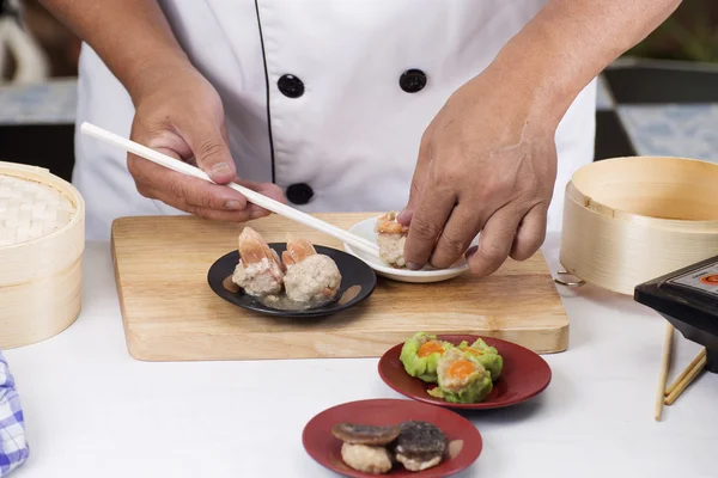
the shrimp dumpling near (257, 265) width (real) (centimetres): 3.5
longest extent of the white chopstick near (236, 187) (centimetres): 24.3
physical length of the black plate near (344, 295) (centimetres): 12.1
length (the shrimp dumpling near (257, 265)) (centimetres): 5.1
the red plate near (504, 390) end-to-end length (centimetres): 11.1
